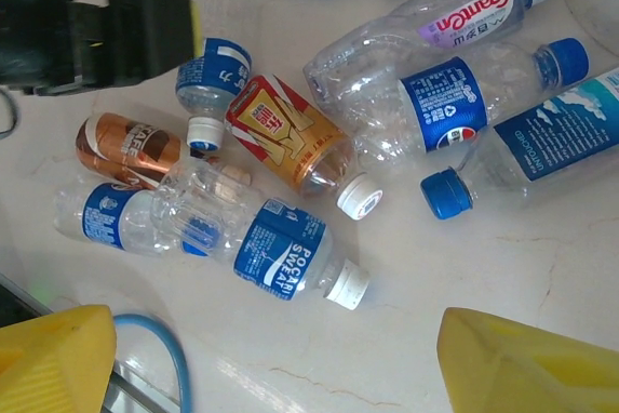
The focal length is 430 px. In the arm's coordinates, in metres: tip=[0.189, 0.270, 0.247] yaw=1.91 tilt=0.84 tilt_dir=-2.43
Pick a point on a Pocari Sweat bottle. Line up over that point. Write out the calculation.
Pocari Sweat bottle: pixel (273, 247)
Spot straight below the gripper: (399, 315)
Offset right in the picture ~ -0.070 m
Offset up in the picture ~ 0.043 m
Picture right, in the arm's axes = (cos(yaw), sin(yaw)) = (cos(1.91), sin(1.91)) = (-0.333, 0.943)
Picture up, in the arm's axes = (-sin(yaw), cos(yaw)) = (-0.943, -0.333)
Move = offset right * picture right + offset up * picture up = -0.070 * (-0.333, 0.943) + 0.043 * (-0.943, -0.333) = (-0.017, -0.080) m
Goal = tip + move = (0.189, 0.270) + (-0.017, -0.080) = (0.172, 0.190) m
Distance to move = sqrt((-0.017)**2 + (-0.080)**2) = 0.082 m
Lined up already (within 0.02 m)? 0.082 >= 0.02, so no
